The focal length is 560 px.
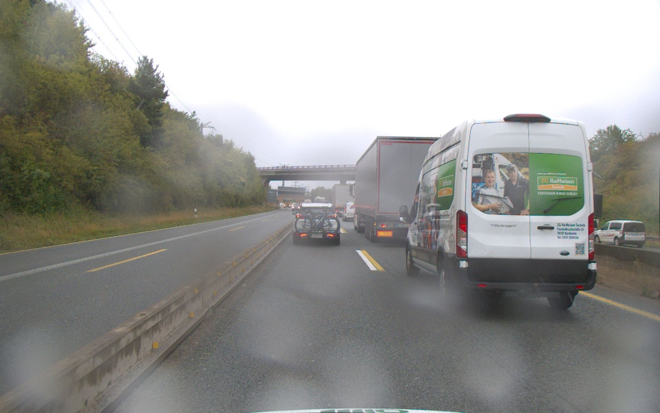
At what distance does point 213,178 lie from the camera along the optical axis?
71.4 m

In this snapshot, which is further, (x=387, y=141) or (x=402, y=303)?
(x=387, y=141)

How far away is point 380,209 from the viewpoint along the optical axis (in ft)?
67.6

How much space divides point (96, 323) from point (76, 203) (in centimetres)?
2360

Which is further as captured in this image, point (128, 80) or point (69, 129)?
point (128, 80)

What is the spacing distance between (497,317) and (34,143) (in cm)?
2338

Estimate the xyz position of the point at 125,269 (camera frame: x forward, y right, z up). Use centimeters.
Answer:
(1268, -478, -144)

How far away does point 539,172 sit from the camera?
7.59m

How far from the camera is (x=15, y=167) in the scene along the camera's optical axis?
2406 centimetres

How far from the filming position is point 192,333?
21.5 feet

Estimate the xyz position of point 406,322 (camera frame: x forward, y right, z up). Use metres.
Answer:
(7.38, 0.95, -1.51)

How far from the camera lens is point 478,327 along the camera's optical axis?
7330 millimetres

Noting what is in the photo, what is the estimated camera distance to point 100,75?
42.7m

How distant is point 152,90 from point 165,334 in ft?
165

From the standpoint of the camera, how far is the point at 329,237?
65.7 ft

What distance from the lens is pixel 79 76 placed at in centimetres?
3785

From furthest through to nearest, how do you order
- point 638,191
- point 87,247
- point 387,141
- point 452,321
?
point 638,191 → point 387,141 → point 87,247 → point 452,321

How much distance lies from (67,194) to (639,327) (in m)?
26.4

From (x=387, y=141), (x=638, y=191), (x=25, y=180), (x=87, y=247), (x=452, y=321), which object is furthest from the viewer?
(x=638, y=191)

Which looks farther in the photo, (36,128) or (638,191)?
(638,191)

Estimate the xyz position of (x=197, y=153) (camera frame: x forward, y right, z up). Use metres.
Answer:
(71.76, -17.88, 6.10)

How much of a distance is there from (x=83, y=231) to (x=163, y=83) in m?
34.1

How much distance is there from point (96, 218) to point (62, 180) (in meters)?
4.38
